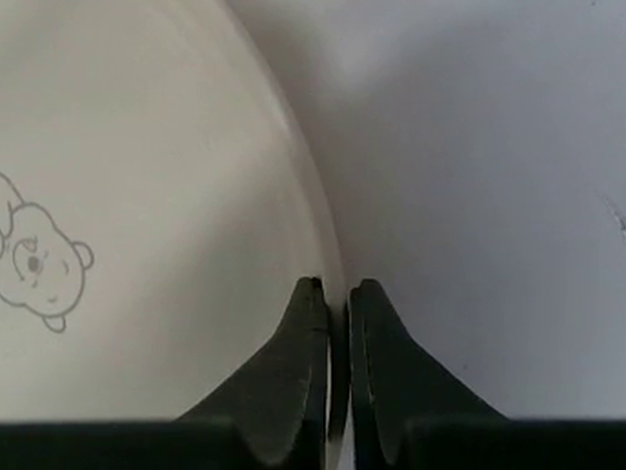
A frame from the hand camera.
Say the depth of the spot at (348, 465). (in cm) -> Close to 9.5 cm.
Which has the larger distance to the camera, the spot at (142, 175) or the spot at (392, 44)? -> It's the spot at (142, 175).
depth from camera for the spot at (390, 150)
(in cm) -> 14.6 cm from the camera.
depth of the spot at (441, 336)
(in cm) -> I'd estimate 15.8 cm.
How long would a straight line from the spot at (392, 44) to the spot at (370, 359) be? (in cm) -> Estimated: 6.9 cm.
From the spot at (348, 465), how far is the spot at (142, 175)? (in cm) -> I'd say 8.9 cm.
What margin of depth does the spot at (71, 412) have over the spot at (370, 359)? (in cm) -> It's 9.4 cm deeper.
